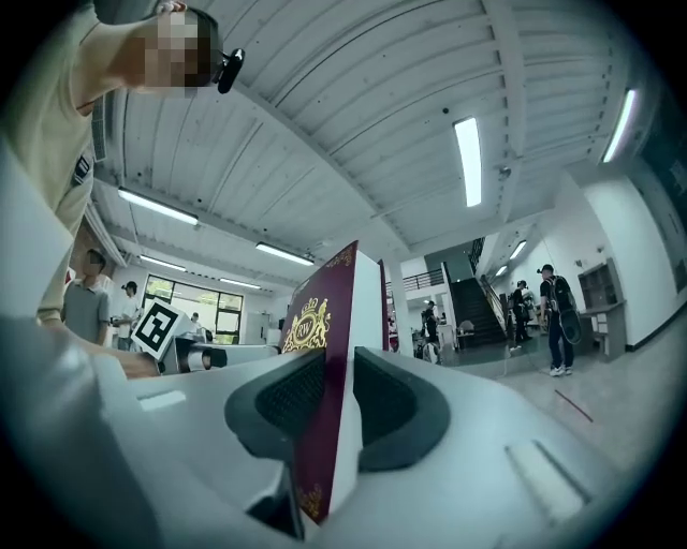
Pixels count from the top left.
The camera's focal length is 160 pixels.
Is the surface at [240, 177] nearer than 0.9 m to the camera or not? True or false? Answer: False.
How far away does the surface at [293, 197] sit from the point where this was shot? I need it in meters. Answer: 2.10
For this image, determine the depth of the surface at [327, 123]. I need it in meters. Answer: 1.21
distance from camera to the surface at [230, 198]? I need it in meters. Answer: 1.96
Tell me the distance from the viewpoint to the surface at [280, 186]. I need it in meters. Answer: 1.89
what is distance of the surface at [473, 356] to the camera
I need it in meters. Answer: 2.50
